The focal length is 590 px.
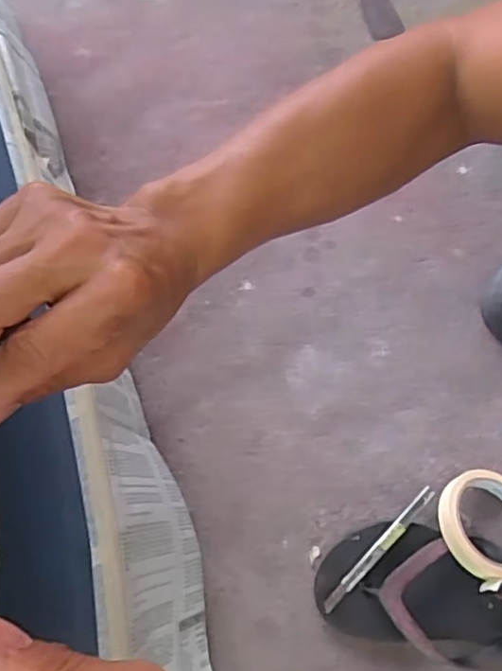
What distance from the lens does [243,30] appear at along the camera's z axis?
2.609ft

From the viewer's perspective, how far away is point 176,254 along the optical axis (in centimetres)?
30.1

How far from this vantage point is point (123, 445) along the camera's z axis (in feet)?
1.642

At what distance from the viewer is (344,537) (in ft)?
1.962

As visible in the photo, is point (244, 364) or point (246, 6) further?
point (246, 6)

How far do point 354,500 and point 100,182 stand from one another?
18.56 inches

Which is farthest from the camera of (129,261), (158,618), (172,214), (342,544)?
(342,544)

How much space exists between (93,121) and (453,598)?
665 millimetres

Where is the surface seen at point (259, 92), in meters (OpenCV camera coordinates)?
(0.011, -0.325, 0.768)

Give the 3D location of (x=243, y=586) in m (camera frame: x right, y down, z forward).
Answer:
(-0.006, 0.236, 0.591)

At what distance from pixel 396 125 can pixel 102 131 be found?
1.663 feet

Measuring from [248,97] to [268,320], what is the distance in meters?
0.314

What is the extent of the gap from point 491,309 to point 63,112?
567 millimetres

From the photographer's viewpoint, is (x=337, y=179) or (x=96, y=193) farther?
(x=96, y=193)

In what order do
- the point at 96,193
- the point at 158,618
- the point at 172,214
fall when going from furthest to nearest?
the point at 96,193 → the point at 158,618 → the point at 172,214

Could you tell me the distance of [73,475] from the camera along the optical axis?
41.9 centimetres

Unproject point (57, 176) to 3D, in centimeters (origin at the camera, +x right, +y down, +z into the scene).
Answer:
(-20.6, -17.0, 63.4)

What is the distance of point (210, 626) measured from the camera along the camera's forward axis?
0.579m

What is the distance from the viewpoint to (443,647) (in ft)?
1.814

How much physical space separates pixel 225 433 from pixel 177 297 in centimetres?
34.6

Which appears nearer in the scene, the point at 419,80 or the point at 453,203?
the point at 419,80

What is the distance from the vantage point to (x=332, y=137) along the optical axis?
1.081ft

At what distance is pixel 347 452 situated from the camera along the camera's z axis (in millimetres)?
623
